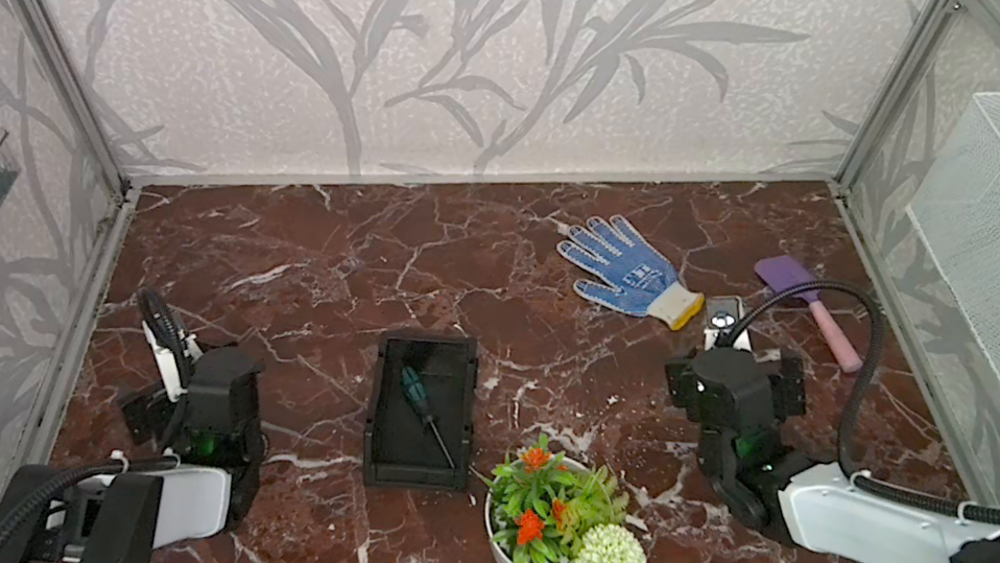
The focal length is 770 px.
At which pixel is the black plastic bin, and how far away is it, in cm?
(420, 427), 96.0 cm
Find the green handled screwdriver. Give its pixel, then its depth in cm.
(410, 381), 97.8 cm
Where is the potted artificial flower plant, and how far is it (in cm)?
(560, 521), 70.0 cm
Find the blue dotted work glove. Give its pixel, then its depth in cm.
(636, 282), 110.7 cm
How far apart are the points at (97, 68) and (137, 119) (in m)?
0.101
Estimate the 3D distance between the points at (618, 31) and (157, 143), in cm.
72.8
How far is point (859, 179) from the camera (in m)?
1.244
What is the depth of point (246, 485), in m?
0.712
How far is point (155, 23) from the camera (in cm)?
105.3
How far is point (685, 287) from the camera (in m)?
1.105
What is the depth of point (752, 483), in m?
0.676
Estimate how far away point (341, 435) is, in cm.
95.7
